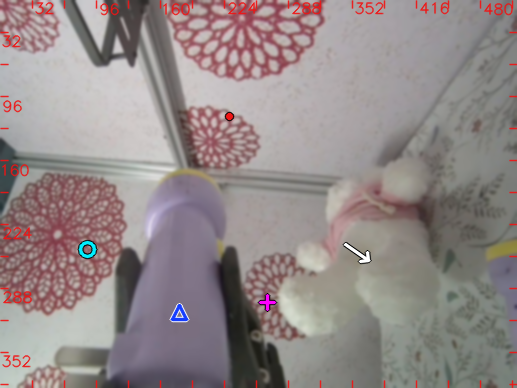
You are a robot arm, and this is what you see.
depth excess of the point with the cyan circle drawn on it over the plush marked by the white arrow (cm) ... 32.6
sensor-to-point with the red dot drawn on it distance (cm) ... 62.2
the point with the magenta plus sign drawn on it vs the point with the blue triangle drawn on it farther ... point with the magenta plus sign drawn on it
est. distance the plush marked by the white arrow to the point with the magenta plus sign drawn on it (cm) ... 35.1
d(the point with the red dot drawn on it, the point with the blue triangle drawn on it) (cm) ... 55.5
